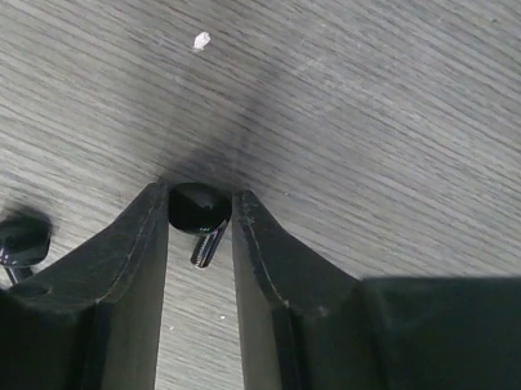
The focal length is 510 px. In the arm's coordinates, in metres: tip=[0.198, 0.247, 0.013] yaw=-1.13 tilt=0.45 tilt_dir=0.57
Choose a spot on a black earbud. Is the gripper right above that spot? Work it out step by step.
Black earbud: pixel (197, 207)
Where the gripper would land: (197, 201)
Error right in the picture ≈ 0.000 m
Error up in the picture ≈ 0.001 m
Picture right, in the arm's axes = (cos(yaw), sin(yaw)) = (cos(-1.13), sin(-1.13)) = (0.427, -0.904)
Picture up, in the arm's axes = (-sin(yaw), cos(yaw)) = (0.904, 0.427)
Move = error right × picture right + error up × picture up = 0.000 × (0.427, -0.904) + 0.001 × (0.904, 0.427) = (0.001, 0.000) m
New position = tip + move = (0.198, 0.247) + (0.001, 0.000) = (0.199, 0.247) m
Length of the move = √(0.001² + 0.000²) = 0.001 m
Lined up (within 0.02 m)? 0.001 < 0.02, so yes
